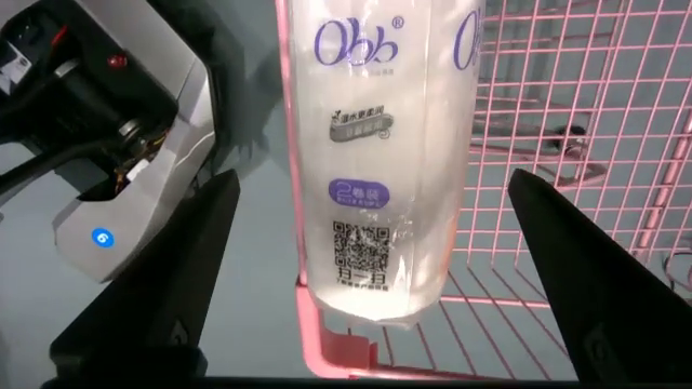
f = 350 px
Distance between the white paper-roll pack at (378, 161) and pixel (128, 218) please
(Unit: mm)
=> About 782 mm
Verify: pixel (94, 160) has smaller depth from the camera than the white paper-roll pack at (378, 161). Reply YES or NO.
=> NO
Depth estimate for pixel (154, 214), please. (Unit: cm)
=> About 75.0 cm
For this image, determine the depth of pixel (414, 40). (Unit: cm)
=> About 13.3 cm
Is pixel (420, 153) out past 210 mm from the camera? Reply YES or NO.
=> NO
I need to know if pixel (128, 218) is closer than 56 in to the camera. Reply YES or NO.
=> YES
